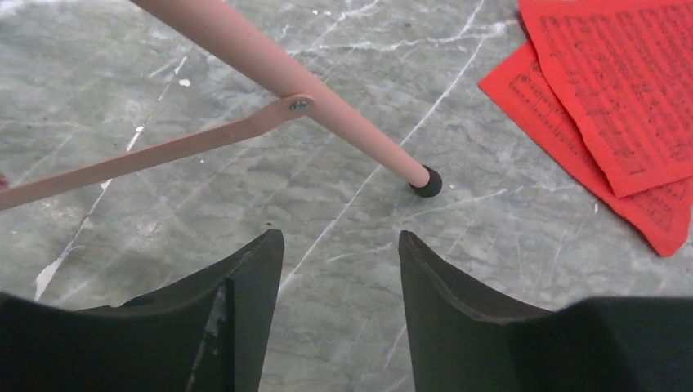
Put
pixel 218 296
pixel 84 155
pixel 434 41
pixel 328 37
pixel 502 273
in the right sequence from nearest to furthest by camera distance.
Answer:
pixel 218 296
pixel 84 155
pixel 502 273
pixel 328 37
pixel 434 41

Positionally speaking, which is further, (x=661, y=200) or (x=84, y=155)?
(x=661, y=200)

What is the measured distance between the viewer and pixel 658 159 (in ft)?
1.046

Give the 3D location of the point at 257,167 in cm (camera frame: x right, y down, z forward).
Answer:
(-6.2, -1.7, 23.2)

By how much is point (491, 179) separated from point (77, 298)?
0.901ft

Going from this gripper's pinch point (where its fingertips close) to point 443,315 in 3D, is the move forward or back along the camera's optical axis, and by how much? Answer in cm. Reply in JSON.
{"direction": "back", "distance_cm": 7.3}

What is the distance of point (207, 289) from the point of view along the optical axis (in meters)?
0.083

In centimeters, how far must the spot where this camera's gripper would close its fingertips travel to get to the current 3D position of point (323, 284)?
7.7

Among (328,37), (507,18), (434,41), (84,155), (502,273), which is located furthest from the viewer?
(507,18)

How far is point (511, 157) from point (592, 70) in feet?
0.502

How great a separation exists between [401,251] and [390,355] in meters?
0.100

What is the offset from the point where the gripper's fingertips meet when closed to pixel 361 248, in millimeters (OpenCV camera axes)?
(11, 16, 80)

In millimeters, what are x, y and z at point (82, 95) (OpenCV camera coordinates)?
(-171, -63, 222)

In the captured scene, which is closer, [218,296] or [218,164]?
[218,296]

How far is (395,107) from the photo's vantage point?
10.81 inches

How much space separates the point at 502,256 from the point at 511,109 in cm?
12.9

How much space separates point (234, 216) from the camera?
21.8cm

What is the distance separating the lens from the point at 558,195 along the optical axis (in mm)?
282

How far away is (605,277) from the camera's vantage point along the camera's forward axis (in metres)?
0.266

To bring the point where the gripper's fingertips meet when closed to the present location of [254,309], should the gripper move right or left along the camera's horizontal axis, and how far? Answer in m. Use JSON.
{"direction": "left", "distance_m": 0.024}

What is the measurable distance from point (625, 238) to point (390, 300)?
0.682ft

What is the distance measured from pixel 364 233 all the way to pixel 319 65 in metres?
0.135

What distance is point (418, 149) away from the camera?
0.266m

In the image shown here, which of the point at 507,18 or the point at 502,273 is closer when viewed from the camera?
the point at 502,273

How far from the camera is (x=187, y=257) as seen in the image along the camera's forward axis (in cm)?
20.4

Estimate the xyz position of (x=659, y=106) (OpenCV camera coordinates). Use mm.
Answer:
(305, -87, 348)

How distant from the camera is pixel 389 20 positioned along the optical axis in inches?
12.01
